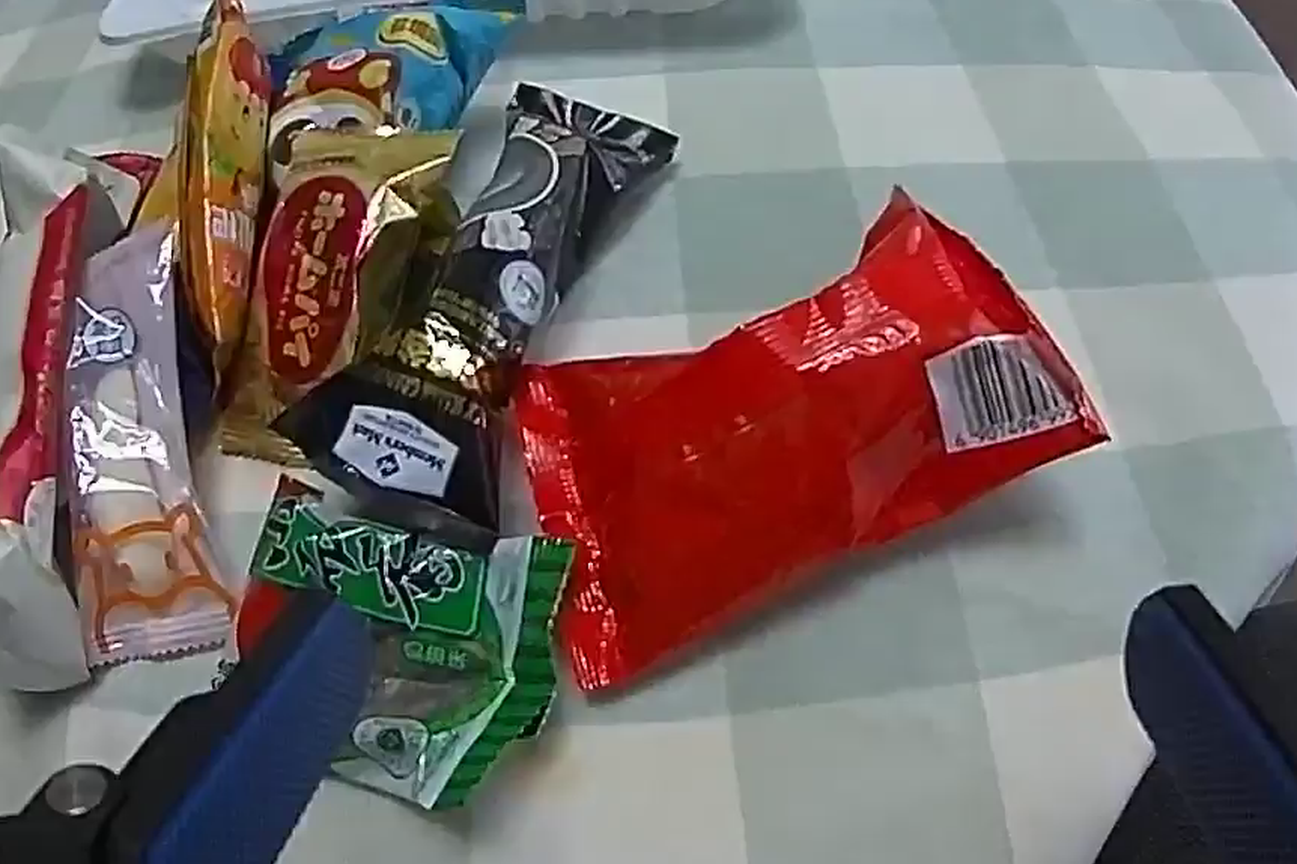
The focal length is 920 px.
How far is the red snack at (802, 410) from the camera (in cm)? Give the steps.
Real size ≈ 11.0 cm
Edges: (558, 535), (1020, 301)
Size in pixels = √((1020 - 558)² + (535 - 301)²) = 518 px
Distance = focal length × real size / size in pixels = 920 × 11.0 / 518 = 19.5 cm
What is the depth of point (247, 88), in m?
0.22
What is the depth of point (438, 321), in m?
0.19
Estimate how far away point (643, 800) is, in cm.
16.4
